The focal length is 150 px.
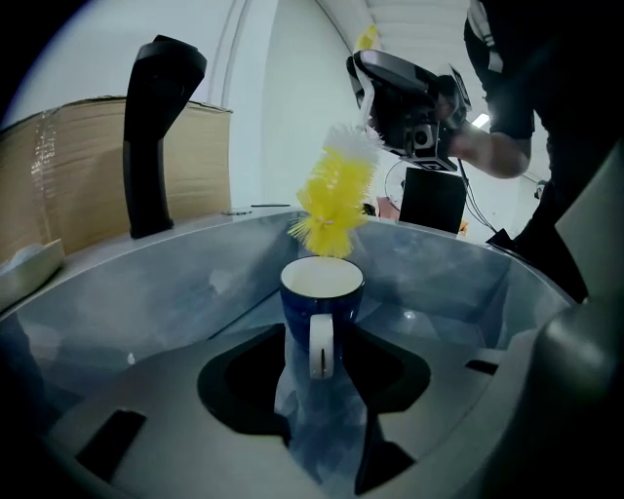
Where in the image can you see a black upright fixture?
(157,128)

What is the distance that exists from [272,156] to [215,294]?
0.70 metres

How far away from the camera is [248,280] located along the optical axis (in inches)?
7.39

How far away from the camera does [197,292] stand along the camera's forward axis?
12.8cm

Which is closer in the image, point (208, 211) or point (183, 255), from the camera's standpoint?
point (183, 255)

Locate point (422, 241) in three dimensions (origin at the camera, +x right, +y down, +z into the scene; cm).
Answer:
(15.0, -1.2, 17.2)

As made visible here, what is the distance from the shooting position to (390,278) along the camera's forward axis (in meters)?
0.21

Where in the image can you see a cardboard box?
[78,165]

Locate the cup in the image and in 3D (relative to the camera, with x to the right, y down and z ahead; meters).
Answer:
(321,302), at (0.006, 0.037, 0.101)

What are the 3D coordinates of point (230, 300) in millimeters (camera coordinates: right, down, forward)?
(-104, 64, 168)

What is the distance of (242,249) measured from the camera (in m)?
0.17

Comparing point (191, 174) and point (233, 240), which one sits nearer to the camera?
point (233, 240)

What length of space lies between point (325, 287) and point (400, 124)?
0.22 metres

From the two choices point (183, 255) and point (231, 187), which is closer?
point (183, 255)

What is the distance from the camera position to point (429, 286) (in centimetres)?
18.2

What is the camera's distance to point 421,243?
0.569 feet

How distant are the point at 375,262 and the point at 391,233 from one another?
51mm

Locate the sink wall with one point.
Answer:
[146,291]

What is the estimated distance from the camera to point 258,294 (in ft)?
0.69

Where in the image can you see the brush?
[333,194]

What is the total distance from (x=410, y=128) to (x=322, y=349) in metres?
0.26

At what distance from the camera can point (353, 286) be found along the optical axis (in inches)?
4.37
